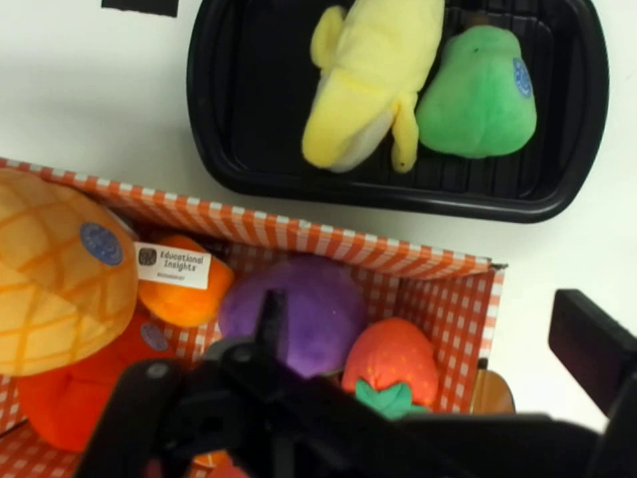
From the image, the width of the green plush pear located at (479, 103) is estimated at 5.9 centimetres.
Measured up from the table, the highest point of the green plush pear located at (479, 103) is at 6.4 centimetres.
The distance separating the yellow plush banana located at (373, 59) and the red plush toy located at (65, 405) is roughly 23.9 centimetres.
